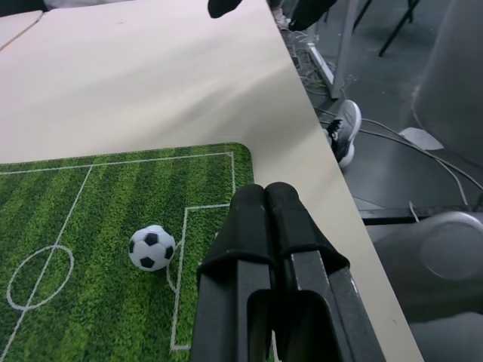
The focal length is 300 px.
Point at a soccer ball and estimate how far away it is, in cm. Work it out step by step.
Pixel: (152, 245)
Edge pixels: (134, 233), (167, 264)
Size in the image = √((167 − 134)² + (264 − 233)²) = 45 px
Actual size ≈ 2.4 cm
Distance = focal length × actual size ÷ size in the image = 300 × 2.4 ÷ 45 = 16.0 cm
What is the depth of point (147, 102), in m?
0.295
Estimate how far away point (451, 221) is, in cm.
32.0
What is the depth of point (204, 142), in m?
0.242
